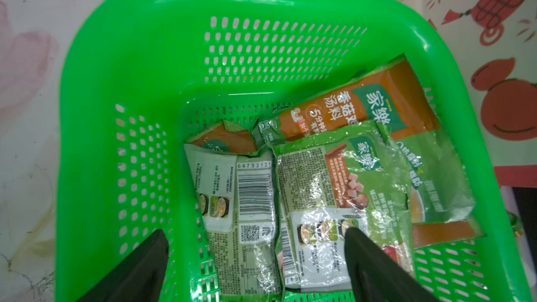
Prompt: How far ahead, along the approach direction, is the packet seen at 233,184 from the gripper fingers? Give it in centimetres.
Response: I'd say 6.4 centimetres.

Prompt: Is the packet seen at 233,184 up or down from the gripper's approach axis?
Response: For pointing at the packet seen at 233,184, the required vertical shift in the gripper's frame is down.

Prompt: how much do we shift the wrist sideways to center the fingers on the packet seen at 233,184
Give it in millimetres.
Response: 19 millimetres to the left to line up with the packet seen at 233,184.

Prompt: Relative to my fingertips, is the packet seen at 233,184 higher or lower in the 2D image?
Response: The packet seen at 233,184 is higher in the 2D image.

